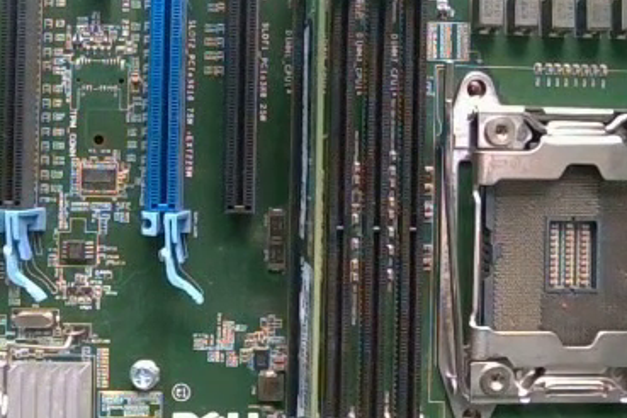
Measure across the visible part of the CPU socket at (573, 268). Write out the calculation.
True size ≈ 8.4 cm
Edge pixels: (573, 109), (573, 401)
Apparent size = 401 − 109 = 292 px
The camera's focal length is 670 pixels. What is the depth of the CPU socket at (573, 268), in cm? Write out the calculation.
Depth = focal length × true size / apparent size = 670 × 8.4 / 292 = 19.3 cm
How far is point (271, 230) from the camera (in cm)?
19.1
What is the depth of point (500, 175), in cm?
18.6
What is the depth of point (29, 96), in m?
0.185
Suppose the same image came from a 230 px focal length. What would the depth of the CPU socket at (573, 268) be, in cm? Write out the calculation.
Depth = focal length × true size / apparent size = 230 × 8.4 / 292 = 6.6 cm
